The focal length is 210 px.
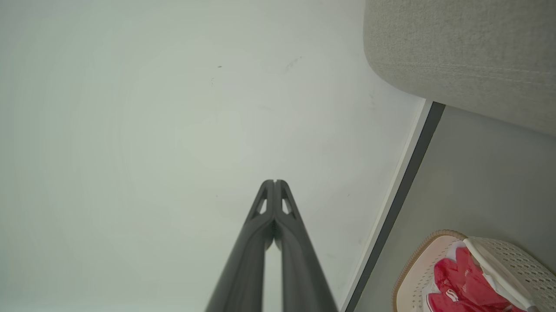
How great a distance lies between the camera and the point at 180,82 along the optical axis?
497 mm

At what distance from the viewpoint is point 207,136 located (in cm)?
55.8

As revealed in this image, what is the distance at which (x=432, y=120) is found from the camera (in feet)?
1.844

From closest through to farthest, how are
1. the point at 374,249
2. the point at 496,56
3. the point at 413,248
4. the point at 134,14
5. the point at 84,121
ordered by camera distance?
the point at 496,56 → the point at 134,14 → the point at 84,121 → the point at 413,248 → the point at 374,249

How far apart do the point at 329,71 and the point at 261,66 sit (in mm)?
164

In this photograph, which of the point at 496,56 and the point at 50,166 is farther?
the point at 50,166

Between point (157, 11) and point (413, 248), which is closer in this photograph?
point (157, 11)

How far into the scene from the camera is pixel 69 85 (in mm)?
480

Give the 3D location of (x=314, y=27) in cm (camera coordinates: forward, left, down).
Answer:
(46.3, -8.4, -32.5)

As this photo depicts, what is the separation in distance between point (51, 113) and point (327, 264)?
955mm

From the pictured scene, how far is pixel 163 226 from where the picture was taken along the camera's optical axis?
68.1 cm

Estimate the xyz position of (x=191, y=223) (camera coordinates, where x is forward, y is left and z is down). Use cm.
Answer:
(68.1, 27.7, 16.5)

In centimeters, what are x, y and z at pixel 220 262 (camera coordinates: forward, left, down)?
(76.2, 20.3, 32.5)

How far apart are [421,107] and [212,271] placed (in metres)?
0.860

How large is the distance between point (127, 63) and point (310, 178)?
21.28 inches

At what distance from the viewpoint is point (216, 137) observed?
1.839 ft

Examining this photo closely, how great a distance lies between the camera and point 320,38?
47.2 centimetres

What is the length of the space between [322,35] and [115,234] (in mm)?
848

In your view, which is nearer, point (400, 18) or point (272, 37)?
point (400, 18)

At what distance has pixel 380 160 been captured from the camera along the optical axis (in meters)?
0.616

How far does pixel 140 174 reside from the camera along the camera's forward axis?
59.5 cm

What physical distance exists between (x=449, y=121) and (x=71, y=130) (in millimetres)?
998

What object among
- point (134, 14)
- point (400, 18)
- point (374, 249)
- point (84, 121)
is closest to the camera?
point (400, 18)
